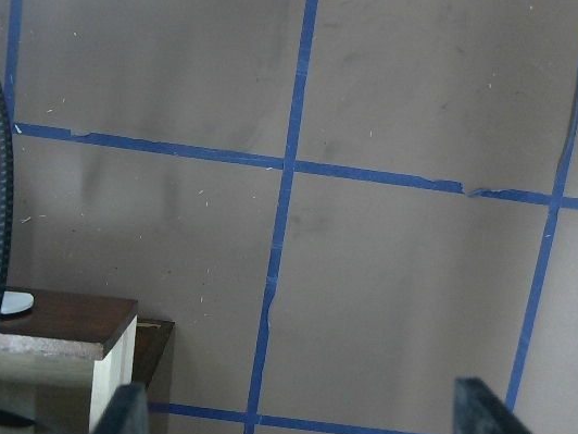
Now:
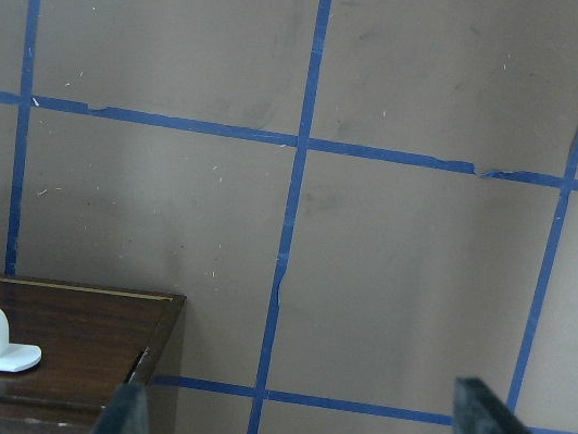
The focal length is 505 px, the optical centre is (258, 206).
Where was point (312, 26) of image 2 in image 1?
[296, 48]
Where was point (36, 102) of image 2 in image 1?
[18, 130]
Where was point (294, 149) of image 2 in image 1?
[281, 172]
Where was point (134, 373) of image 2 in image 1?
hidden
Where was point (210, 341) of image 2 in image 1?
[199, 366]
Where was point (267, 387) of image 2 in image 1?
[259, 412]
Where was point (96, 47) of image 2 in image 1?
[78, 73]
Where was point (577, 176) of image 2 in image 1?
[565, 193]
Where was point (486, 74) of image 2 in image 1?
[471, 93]
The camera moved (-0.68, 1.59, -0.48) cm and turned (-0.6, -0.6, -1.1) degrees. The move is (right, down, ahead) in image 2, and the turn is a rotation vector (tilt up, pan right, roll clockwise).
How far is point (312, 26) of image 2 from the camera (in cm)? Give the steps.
In image 1: (296, 48)
Lens distortion: small
Without the rotation = (296, 48) rotated by (0.6, 0.6, 1.1) degrees = (305, 43)
Disparity in y = 43 - 26 = 17 px
Pixels from centre = 43 - 206 = -163 px
Depth = (focal length · move down - pixels from centre · move ahead) / disparity = (505 · 1.59 - (-163) · (-0.48)) / 17 = (802.95 - 78.24) / 17 = 724.71 / 17 = 42.6 cm
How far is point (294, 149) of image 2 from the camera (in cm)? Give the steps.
In image 1: (281, 172)
Lens distortion: small
Without the rotation = (281, 172) rotated by (0.6, 0.6, 1.1) degrees = (287, 167)
Disparity in y = 167 - 149 = 18 px
Pixels from centre = 167 - 206 = -39 px
Depth = (focal length · move down - pixels from centre · move ahead) / disparity = (505 · 1.59 - (-39) · (-0.48)) / 18 = (802.95 - 18.72) / 18 = 784.23 / 18 = 43.6 cm
